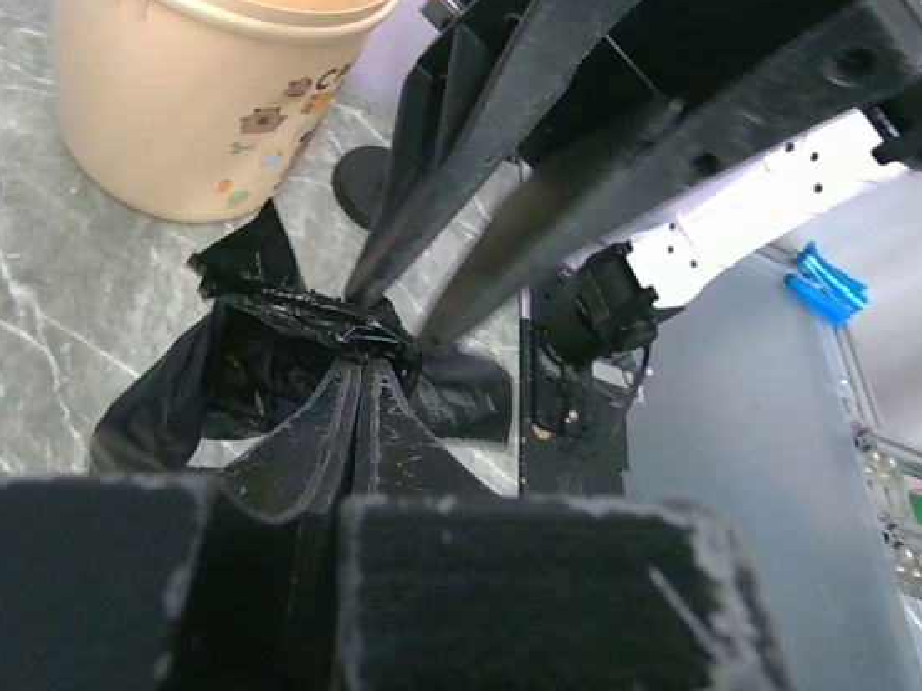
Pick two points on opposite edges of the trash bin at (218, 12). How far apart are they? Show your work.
Real span ≈ 21.7 cm
Edges: (54, 54), (357, 54)
Span in the image = 357 - 54 = 303 px
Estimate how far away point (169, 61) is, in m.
0.402
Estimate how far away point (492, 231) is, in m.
0.183
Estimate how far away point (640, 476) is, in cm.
64.3
